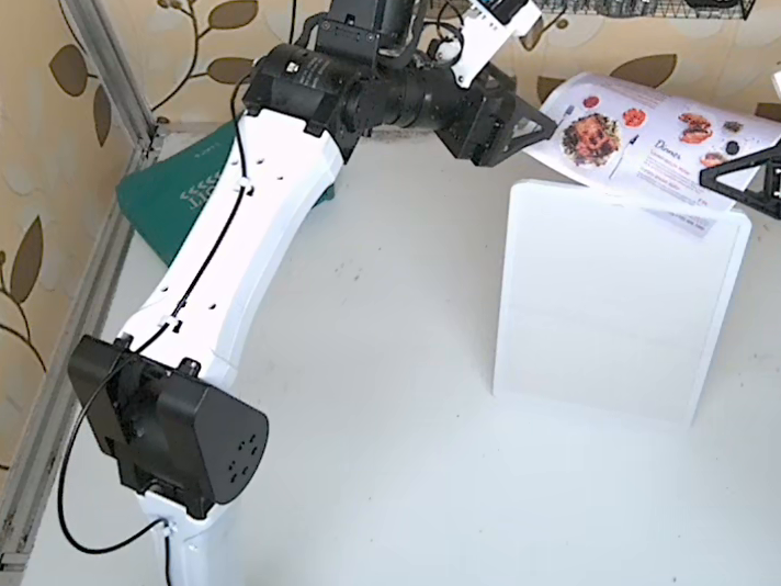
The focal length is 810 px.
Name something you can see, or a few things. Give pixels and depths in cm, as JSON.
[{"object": "white narrow menu rack", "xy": [577, 273], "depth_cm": 78.1}]
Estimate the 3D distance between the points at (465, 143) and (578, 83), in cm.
19.0
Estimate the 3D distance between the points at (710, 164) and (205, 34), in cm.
74.6
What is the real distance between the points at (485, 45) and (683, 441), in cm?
52.1
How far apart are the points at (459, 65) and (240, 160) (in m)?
0.216
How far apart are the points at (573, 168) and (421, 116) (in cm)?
17.9
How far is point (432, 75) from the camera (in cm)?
65.7
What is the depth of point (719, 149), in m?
0.735
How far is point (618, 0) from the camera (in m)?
0.896
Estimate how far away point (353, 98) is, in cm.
55.6
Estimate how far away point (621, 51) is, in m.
1.161
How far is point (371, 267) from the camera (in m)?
1.074
